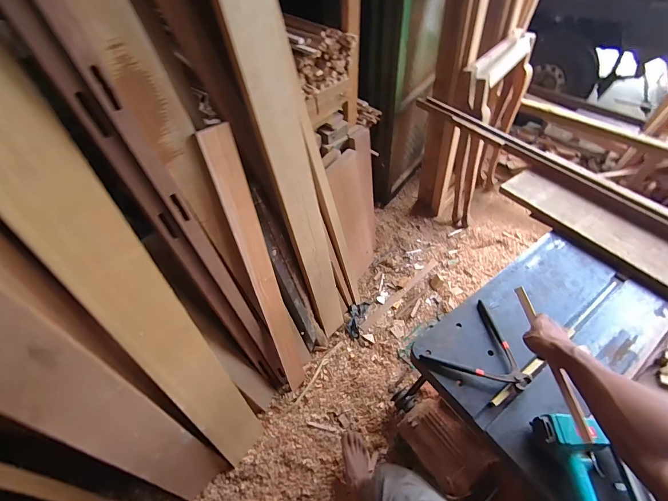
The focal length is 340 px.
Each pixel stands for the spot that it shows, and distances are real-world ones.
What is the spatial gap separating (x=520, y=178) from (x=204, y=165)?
98.0cm

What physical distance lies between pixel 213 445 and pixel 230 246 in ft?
2.156

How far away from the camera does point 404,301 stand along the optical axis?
162.1 centimetres

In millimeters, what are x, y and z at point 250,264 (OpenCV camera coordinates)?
(-232, 39, 933)

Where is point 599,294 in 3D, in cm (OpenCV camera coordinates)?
(68.6, 11.4, 86.5)

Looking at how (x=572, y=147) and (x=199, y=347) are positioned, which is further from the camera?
(x=572, y=147)

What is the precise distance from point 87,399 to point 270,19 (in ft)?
2.797

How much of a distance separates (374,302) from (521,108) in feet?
5.182

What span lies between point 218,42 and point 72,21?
0.806 ft

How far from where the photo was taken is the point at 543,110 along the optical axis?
2.108 m

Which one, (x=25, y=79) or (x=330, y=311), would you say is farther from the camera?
(x=330, y=311)

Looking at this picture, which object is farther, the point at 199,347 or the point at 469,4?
the point at 469,4

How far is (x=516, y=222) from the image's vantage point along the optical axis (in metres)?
2.231

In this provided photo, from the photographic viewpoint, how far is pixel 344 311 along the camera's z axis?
5.133ft

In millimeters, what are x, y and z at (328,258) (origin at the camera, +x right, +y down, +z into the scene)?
(-19, 27, 1191)

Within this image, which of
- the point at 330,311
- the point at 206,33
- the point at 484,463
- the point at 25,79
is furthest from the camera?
the point at 330,311

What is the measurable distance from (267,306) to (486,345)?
2.038 ft

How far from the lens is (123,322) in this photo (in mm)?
727

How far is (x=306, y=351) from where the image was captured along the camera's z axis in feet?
4.526

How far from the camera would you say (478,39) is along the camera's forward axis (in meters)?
1.478

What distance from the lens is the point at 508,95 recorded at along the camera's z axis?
1944 mm

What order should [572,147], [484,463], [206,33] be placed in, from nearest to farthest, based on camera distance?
1. [206,33]
2. [484,463]
3. [572,147]

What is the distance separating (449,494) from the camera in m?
1.019
